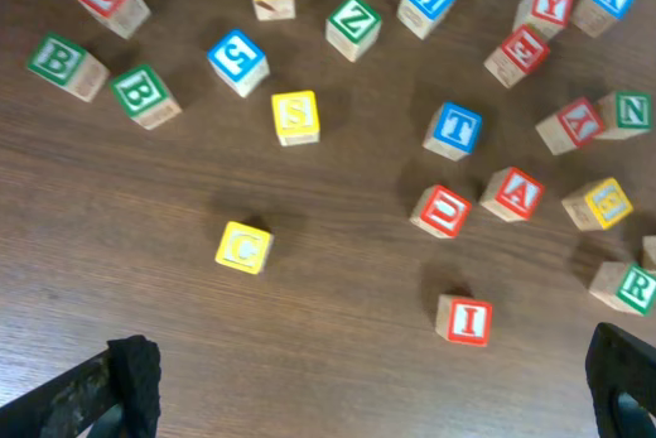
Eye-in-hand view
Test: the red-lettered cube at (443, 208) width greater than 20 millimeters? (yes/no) Yes.
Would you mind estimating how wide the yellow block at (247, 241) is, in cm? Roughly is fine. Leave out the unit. 3
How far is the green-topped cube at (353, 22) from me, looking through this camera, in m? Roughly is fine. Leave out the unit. 0.30
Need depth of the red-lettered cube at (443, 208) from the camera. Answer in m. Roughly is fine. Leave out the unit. 0.30
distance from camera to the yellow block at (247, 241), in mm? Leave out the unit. 283
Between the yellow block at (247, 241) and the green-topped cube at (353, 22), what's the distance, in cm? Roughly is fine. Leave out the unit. 18
